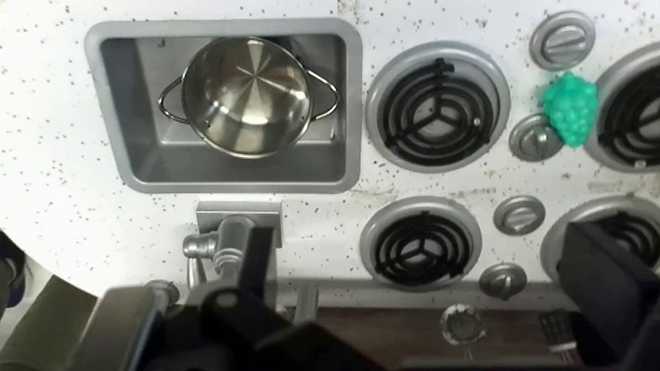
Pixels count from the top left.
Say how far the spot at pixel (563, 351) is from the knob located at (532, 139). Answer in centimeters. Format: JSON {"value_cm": 27.2}
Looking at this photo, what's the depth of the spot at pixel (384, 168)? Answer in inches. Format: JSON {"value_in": 21.4}
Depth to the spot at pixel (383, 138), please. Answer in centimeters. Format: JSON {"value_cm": 51.1}
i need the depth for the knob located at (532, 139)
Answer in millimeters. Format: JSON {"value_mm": 507}
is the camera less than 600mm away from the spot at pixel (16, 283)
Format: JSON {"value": false}
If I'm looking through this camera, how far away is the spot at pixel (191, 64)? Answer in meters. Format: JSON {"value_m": 0.527}
